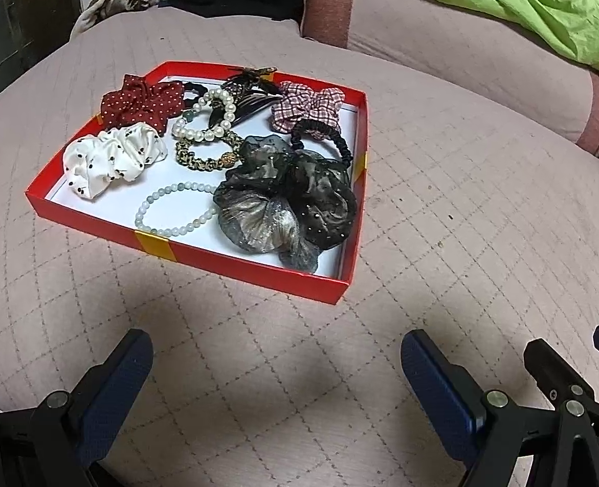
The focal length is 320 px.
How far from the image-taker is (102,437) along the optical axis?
60 millimetres

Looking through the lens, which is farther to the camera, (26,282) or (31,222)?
(31,222)

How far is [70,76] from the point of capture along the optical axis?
0.37 m

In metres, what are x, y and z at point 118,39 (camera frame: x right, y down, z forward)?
(-0.354, -0.413, 0.456)

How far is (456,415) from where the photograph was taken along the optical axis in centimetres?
6.8

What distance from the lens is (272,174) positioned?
0.677ft

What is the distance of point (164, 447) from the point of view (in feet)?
0.46

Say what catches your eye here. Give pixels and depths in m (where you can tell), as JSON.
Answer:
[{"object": "red tray", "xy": [229, 262], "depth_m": 0.190}, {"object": "pearl bracelet", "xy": [203, 118]}, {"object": "quilted pink bed cover", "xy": [459, 218], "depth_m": 0.281}, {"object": "pale bead bracelet", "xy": [173, 211]}]

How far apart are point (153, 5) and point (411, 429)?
93.2 centimetres

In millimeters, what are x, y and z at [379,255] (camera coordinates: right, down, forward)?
(62, 9, 238)

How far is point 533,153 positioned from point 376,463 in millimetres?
518

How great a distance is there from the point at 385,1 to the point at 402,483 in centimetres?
71.2

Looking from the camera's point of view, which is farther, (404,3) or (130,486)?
(404,3)

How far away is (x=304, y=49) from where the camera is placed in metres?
0.49

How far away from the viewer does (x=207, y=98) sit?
282 millimetres

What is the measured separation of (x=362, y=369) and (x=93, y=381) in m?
0.15

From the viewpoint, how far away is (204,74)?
0.35 m

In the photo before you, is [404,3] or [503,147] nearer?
[503,147]
